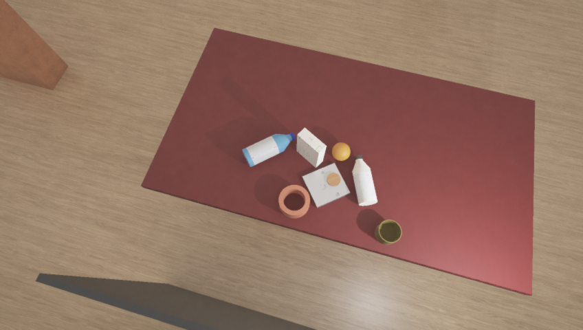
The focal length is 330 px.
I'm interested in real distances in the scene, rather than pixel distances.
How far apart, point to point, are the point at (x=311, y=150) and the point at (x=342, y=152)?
12.1 centimeters.
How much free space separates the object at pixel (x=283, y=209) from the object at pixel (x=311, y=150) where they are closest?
10.3 centimeters.
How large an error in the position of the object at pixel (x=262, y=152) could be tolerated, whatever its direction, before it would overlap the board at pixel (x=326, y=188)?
11.7 centimeters.
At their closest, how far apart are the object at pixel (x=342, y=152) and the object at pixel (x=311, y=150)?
3.7 centimeters.
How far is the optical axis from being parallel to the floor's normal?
21 deg.
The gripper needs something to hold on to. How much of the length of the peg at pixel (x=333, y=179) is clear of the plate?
0.8 centimeters.
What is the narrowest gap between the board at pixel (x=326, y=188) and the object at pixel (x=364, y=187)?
2.2 centimeters.
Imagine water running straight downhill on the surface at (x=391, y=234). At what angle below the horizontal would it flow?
1 deg.
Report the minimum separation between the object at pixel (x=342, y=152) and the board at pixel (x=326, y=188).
1.4 centimeters.
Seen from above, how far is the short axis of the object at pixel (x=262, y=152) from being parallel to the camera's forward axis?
28 deg.
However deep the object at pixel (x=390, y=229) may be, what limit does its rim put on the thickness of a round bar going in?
7.1 centimeters.
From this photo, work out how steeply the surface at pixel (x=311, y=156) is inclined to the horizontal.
90 deg.
